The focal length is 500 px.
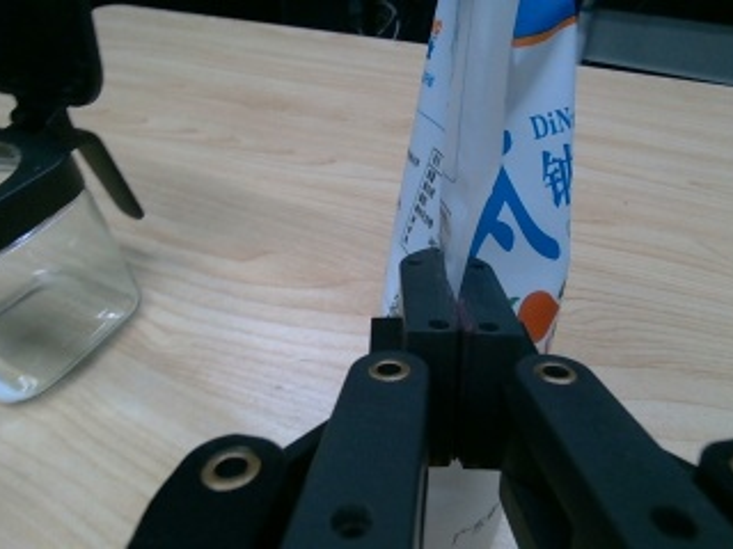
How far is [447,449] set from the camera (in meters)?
0.083

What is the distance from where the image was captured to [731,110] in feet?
1.175

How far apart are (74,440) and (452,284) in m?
0.171

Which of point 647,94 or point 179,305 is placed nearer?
point 179,305

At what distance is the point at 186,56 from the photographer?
0.501m

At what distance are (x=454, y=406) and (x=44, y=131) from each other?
202 millimetres

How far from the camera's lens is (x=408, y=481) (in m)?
0.052

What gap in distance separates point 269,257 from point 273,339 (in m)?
0.057

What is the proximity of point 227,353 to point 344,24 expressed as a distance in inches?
59.42

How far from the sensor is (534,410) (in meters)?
0.064

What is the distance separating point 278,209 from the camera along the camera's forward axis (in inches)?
11.75

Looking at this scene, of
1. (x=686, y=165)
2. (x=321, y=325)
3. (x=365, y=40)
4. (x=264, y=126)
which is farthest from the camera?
(x=365, y=40)

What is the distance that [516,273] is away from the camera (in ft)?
0.379

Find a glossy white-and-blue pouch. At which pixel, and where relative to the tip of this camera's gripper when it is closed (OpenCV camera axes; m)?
(493,147), offset (0.006, -0.029, -0.026)

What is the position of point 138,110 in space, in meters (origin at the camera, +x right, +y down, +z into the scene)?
(-0.182, -0.132, 0.411)

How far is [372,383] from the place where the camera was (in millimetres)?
70

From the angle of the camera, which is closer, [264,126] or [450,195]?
[450,195]

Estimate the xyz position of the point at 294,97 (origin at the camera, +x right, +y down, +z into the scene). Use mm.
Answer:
(-59, -146, 414)
